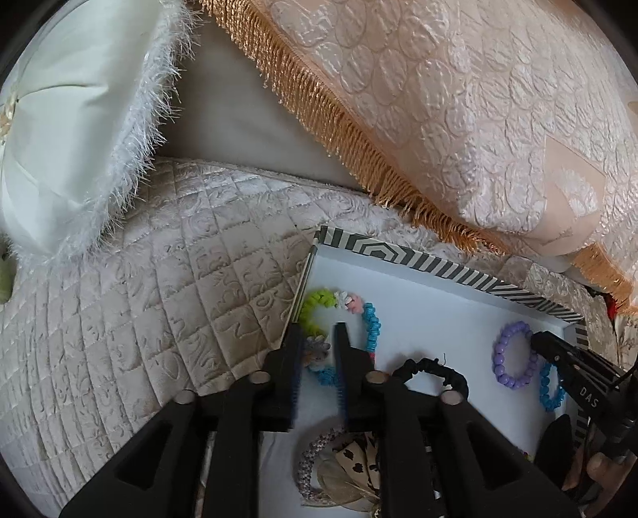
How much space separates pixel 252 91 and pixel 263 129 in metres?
0.046

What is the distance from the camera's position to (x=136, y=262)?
0.549 ft

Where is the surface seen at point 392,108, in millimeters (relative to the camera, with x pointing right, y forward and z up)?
(49, 134, 107)

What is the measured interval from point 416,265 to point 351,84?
0.144 m

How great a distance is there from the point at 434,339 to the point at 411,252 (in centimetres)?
6.7

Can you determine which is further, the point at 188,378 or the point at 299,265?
the point at 299,265

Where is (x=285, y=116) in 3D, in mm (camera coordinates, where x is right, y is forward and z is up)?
(-33, 202, 145)

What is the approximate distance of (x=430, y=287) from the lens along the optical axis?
0.179 meters

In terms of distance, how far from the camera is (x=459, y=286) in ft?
0.562

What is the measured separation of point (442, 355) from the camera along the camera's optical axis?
15.5 centimetres

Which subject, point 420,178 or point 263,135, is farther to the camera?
point 263,135

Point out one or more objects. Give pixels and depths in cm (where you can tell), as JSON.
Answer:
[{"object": "blue bead bracelet", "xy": [552, 393]}, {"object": "white fuzzy-edged cushion", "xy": [80, 120]}, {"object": "purple bead bracelet", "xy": [514, 355]}, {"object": "pink fringed pillow", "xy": [459, 120], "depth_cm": 10.9}, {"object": "black scrunchie", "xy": [443, 369], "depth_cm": 13.4}, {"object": "braided ring", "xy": [315, 466]}]

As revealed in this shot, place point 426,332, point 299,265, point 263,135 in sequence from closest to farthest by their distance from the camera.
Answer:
1. point 426,332
2. point 299,265
3. point 263,135

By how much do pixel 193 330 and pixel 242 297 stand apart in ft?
0.143

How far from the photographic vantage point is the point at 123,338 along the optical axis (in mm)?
136

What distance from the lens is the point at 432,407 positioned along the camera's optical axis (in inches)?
2.47

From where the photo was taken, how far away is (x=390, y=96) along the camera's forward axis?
0.129 m

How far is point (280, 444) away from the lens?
0.117m
